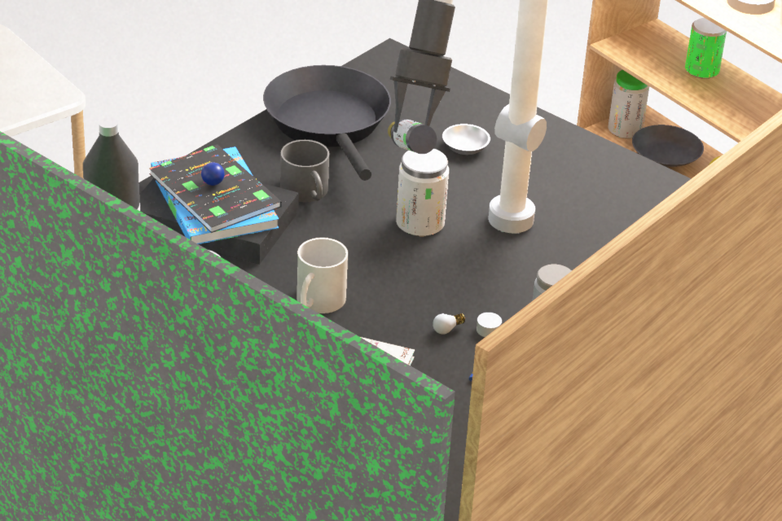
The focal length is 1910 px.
Input: How far is the bulb at (447,322) to point (546,276)?
(A) 0.3ft
(B) 0.6ft
Output: B
Input: Which is farther out, the bulb at (447,322) or point (271,345)?
(A) the bulb at (447,322)
(B) point (271,345)
Output: A
Input: Depth of the pan at (328,107) from the viewer?
(A) 7.8ft
(B) 11.9ft
Output: B
Input: How far do you reckon the ball at (213,173) is from the mug at (322,274)?
(A) 1.0ft
(B) 1.5ft
Output: A
